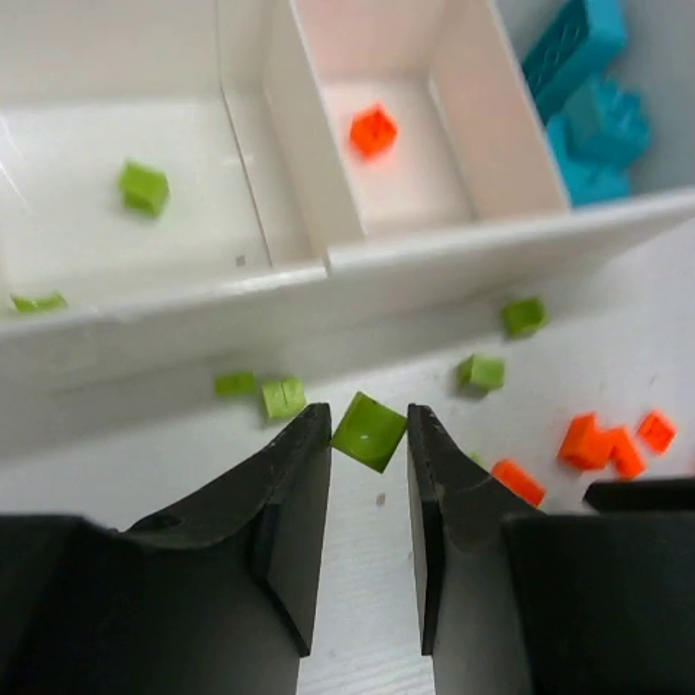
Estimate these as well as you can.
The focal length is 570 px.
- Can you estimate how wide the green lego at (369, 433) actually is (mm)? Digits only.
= 16
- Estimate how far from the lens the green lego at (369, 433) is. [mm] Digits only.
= 147
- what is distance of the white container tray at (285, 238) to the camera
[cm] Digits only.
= 25.5
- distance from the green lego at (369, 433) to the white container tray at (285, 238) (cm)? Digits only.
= 13.7
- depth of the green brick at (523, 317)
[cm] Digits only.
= 27.6
